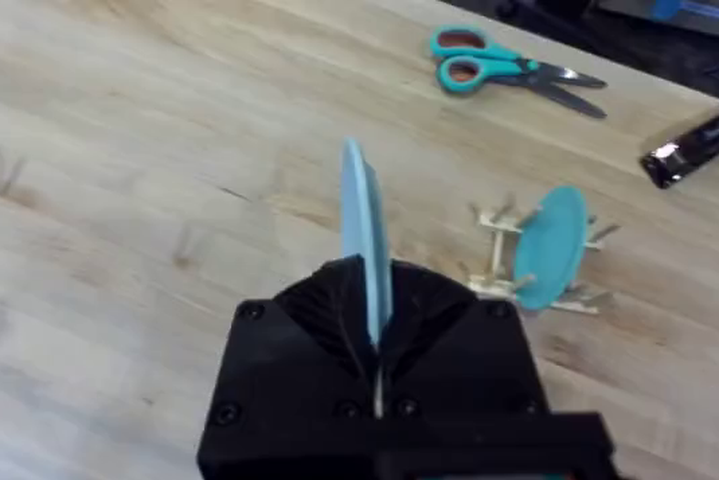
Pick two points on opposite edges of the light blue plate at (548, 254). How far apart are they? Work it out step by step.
Real span ≈ 11.2 cm
Edge pixels: (530, 310), (571, 188)
Span in the image = √((571 − 530)² + (310 − 188)²) = 129 px
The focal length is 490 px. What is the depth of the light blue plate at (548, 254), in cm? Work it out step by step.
Depth = focal length × real span ÷ span in the image = 490 × 11.2 ÷ 129 = 42.5 cm
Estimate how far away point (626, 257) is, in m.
0.51
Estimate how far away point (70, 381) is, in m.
0.45
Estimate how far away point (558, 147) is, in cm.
54.3
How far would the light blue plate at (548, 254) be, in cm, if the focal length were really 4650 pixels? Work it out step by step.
Depth = focal length × real span ÷ span in the image = 4650 × 11.2 ÷ 129 = 403.7 cm
